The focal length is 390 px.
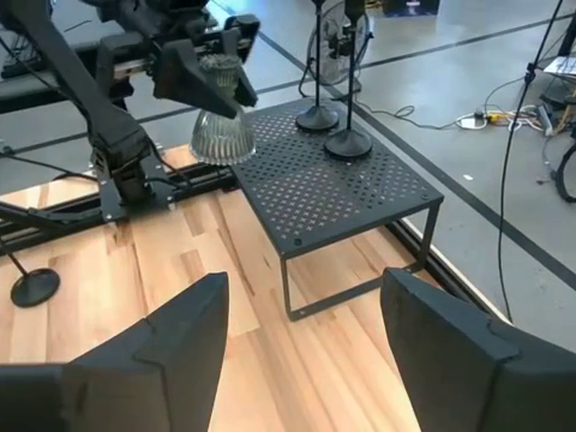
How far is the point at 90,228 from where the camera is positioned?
0.67 m

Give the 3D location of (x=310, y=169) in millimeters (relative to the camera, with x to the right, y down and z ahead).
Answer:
(30, -63, 536)

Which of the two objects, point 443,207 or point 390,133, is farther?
point 390,133

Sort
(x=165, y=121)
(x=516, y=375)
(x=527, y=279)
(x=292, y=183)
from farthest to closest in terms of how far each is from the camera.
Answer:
(x=165, y=121)
(x=527, y=279)
(x=292, y=183)
(x=516, y=375)

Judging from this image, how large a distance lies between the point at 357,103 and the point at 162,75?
255.1 centimetres

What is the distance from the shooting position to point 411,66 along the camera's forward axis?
10.211 ft

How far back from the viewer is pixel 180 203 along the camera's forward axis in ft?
2.32

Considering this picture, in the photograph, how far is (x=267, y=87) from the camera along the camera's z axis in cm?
295.1

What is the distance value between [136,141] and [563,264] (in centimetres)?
171.7

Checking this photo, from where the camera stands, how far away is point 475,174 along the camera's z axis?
2.08 meters

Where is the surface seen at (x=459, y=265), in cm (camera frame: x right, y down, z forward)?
(70.7, 20.6, 163.8)

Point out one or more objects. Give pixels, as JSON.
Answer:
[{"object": "mesh box", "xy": [341, 186]}, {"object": "pale green glass holder", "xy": [220, 136]}]

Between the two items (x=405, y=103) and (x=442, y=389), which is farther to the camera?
(x=405, y=103)

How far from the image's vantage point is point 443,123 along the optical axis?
2.47 m

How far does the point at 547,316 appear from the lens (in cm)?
144.8

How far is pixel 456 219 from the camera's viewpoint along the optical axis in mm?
1843

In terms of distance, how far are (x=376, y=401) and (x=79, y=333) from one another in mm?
393

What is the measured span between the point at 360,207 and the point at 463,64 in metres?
3.13
